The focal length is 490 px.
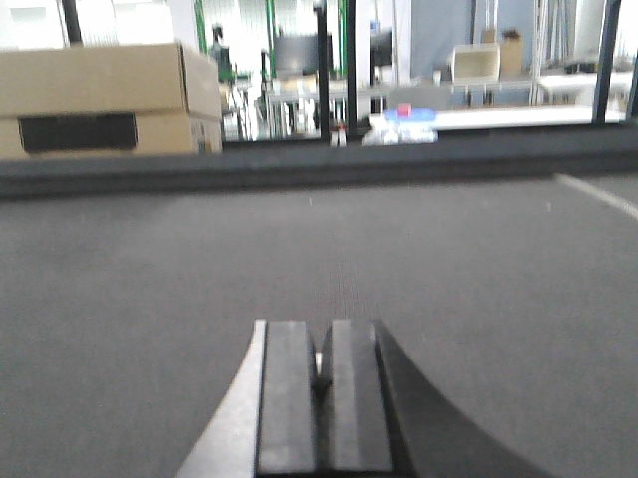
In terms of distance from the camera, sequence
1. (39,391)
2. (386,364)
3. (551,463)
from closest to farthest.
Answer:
1. (386,364)
2. (551,463)
3. (39,391)

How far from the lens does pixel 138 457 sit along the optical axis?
12.80 inches

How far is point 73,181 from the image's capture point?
100.9cm

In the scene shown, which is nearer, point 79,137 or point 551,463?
point 551,463

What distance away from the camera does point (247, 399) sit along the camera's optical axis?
0.09 metres

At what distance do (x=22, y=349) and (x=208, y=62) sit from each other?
2.664ft

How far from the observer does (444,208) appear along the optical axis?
0.81 meters

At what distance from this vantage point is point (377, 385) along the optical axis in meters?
0.09

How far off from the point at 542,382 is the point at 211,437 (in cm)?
35.8

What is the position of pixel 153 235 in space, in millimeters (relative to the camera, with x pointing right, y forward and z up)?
(-253, 762, -19)

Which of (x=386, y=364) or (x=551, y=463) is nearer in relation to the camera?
(x=386, y=364)

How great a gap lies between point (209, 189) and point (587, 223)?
67.7cm

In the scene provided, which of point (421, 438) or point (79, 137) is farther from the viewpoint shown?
point (79, 137)

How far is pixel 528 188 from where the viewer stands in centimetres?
88.9

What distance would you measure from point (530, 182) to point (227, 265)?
0.60m

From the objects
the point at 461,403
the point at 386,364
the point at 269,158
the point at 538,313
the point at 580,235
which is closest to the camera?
the point at 386,364

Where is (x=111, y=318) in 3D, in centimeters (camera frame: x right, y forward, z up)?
(-21.3, 51.5, -9.9)

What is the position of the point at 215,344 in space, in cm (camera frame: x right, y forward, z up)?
(-9.3, 45.5, -11.1)

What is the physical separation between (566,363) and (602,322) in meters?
0.09

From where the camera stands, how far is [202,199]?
94.2 centimetres

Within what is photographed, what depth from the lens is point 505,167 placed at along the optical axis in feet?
3.16

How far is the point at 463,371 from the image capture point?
392 mm

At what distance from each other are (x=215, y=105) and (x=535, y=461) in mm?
1021
